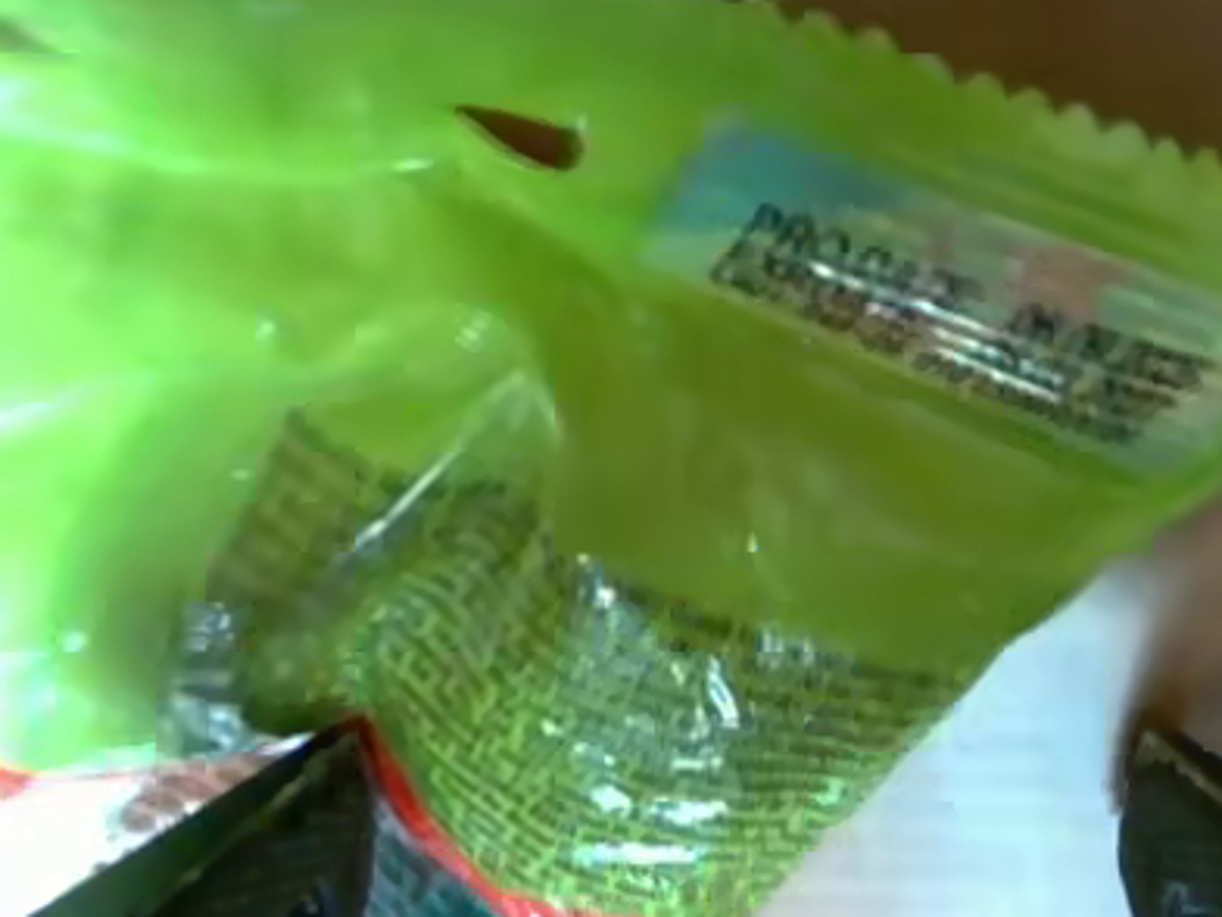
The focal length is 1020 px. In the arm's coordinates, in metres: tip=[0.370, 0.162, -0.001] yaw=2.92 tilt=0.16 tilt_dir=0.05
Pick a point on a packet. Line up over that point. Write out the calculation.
Packet: at (537, 478)
Spot straight below the gripper: (743, 781)
Error right in the picture ≈ -0.017 m
Error up in the picture ≈ 0.031 m
Picture right, in the arm's axes = (cos(yaw), sin(yaw)) = (cos(2.92), sin(2.92)) = (-0.976, 0.220)
Picture up, in the arm's axes = (-sin(yaw), cos(yaw)) = (-0.220, -0.976)
Move = error right · picture right + error up · picture up = -0.017 · (-0.976, 0.220) + 0.031 · (-0.220, -0.976) = (0.010, -0.034) m
New position = tip + move = (0.370, 0.162) + (0.010, -0.034) = (0.380, 0.128) m
Length of the move = √(0.010² + (-0.034)²) = 0.035 m
Lined up to begin with (within 0.02 m)? 0.035 ≥ 0.02, so no
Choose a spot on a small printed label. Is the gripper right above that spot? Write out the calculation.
Small printed label: at (958, 291)
Spot straight below the gripper: (743, 781)
Error right in the picture ≈ 0.015 m
Error up in the picture ≈ 0.047 m
Picture right, in the arm's axes = (cos(yaw), sin(yaw)) = (cos(2.92), sin(2.92)) = (-0.976, 0.220)
Picture up, in the arm's axes = (-sin(yaw), cos(yaw)) = (-0.220, -0.976)
Move = error right · picture right + error up · picture up = 0.015 · (-0.976, 0.220) + 0.047 · (-0.220, -0.976) = (-0.025, -0.043) m
New position = tip + move = (0.370, 0.162) + (-0.025, -0.043) = (0.345, 0.119) m
Length of the move = √((-0.025)² + (-0.043)²) = 0.050 m
Lined up (within 0.02 m)? 0.050 ≥ 0.02, so no
